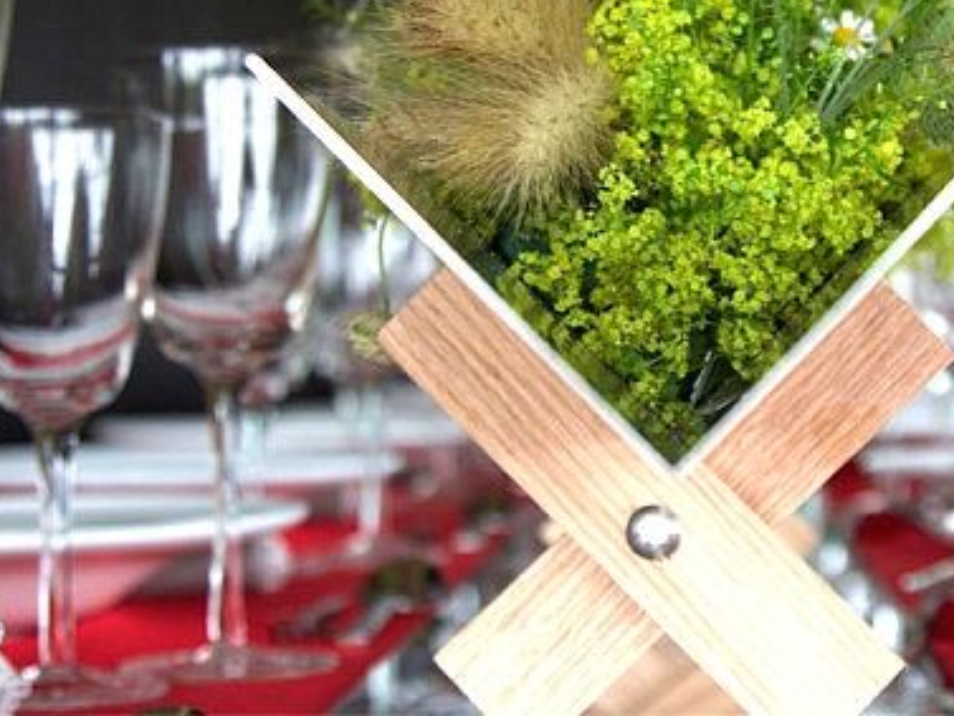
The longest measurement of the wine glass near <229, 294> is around 0.22 meters.
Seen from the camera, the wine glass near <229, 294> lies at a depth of 1.11 meters.
